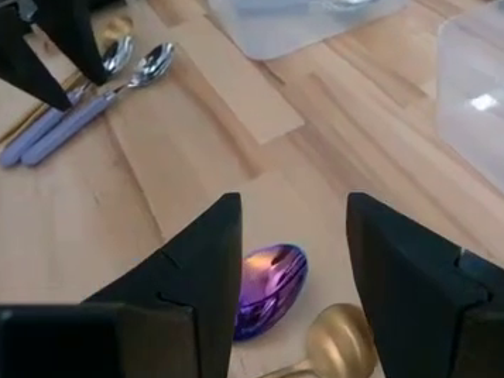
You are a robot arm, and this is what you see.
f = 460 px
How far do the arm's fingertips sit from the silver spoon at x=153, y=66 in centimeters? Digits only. 34
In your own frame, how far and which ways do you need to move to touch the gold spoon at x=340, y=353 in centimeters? 3 to the right, 12 down, 7 forward
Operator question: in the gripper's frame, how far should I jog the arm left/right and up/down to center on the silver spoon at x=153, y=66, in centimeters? 11 to the left, 4 down
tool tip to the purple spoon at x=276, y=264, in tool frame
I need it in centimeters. 0 to the left, 10 down, 11 forward
